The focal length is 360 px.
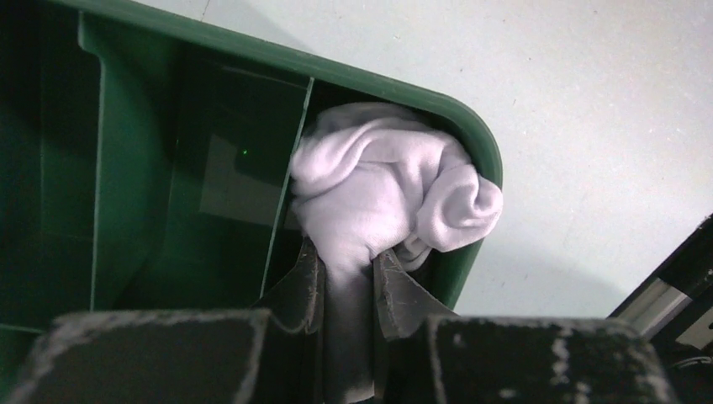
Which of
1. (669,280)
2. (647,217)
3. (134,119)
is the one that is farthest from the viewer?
(669,280)

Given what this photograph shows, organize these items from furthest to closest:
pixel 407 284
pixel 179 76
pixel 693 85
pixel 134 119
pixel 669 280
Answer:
1. pixel 669 280
2. pixel 693 85
3. pixel 179 76
4. pixel 134 119
5. pixel 407 284

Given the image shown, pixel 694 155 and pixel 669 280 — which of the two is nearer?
pixel 694 155

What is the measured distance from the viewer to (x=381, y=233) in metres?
0.12

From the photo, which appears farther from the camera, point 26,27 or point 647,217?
point 647,217

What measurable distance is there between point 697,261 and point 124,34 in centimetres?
33.7

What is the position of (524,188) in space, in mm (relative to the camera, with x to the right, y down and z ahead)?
(94, -8, 206)

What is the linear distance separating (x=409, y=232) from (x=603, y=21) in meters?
0.16

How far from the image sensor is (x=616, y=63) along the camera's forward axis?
0.612ft

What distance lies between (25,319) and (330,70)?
16.0 centimetres

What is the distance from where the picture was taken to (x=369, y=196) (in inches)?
4.58

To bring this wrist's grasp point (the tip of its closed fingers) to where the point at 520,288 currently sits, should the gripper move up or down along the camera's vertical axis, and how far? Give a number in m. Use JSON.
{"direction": "down", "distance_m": 0.036}

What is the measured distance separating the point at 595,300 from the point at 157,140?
277 mm

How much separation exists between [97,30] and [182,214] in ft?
0.35

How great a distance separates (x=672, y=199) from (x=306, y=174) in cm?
23.0

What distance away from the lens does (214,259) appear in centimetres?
20.1

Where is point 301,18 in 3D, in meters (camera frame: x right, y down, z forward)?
(-0.027, -0.084, 0.165)

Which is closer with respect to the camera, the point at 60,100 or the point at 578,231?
the point at 60,100

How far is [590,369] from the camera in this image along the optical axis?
31 millimetres

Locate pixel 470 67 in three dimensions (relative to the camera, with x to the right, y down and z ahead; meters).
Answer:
(0.056, -0.067, 0.180)

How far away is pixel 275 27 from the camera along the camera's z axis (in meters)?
0.17

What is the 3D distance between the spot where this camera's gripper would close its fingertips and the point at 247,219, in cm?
7.5

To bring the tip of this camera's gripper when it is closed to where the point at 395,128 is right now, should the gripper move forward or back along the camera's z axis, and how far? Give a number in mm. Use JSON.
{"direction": "back", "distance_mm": 29}

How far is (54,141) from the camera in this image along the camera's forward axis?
0.17 m

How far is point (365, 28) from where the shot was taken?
16.9 centimetres

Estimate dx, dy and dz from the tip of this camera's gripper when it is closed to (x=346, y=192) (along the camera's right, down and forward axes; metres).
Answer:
(-0.002, -0.022, -0.031)

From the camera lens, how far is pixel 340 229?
114 mm
